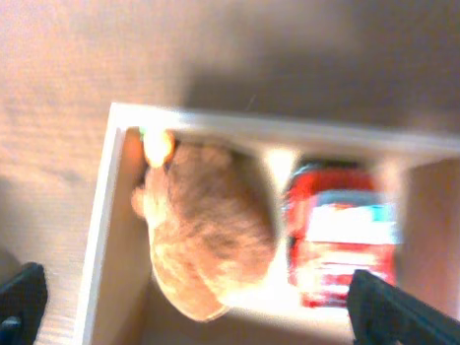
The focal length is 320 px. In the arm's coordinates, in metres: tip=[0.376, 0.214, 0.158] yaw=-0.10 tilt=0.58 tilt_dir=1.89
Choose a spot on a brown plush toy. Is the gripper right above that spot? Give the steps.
Brown plush toy: pixel (211, 235)
Going straight down, the gripper lands at: (231, 253)
Gap right in the picture ≈ -0.011 m
Gap up in the picture ≈ 0.010 m
Picture right, in the arm's axes = (cos(yaw), sin(yaw)) = (cos(-0.10), sin(-0.10)) = (0.995, -0.100)
Picture up, in the arm's axes = (-sin(yaw), cos(yaw)) = (0.100, 0.995)
Move = gap right · picture right + gap up · picture up = -0.011 · (0.995, -0.100) + 0.010 · (0.100, 0.995) = (-0.010, 0.011) m
New position = tip + move = (0.376, 0.214) + (-0.010, 0.011) = (0.366, 0.225) m
Length of the move = √((-0.010)² + 0.011²) = 0.015 m
Lined up (within 0.02 m)? 0.015 < 0.02, so yes
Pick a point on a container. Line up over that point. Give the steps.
Container: pixel (130, 323)
Going straight down, the gripper lands at: (231, 253)
Gap right in the picture ≈ -0.084 m
Gap up in the picture ≈ -0.063 m
Picture right, in the arm's axes = (cos(yaw), sin(yaw)) = (cos(-0.10), sin(-0.10)) = (0.995, -0.100)
Picture up, in the arm's axes = (-sin(yaw), cos(yaw)) = (0.100, 0.995)
Move = gap right · picture right + gap up · picture up = -0.084 · (0.995, -0.100) + (-0.063) · (0.100, 0.995) = (-0.090, -0.054) m
New position = tip + move = (0.376, 0.214) + (-0.090, -0.054) = (0.286, 0.160) m
Length of the move = √((-0.090)² + (-0.054)²) = 0.105 m
Lined up already (within 0.02 m)? 0.105 ≥ 0.02, so no
